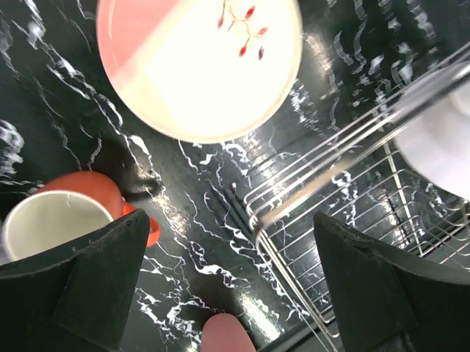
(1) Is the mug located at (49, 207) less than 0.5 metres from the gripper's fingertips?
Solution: yes
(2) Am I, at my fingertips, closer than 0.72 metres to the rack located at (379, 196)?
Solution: yes
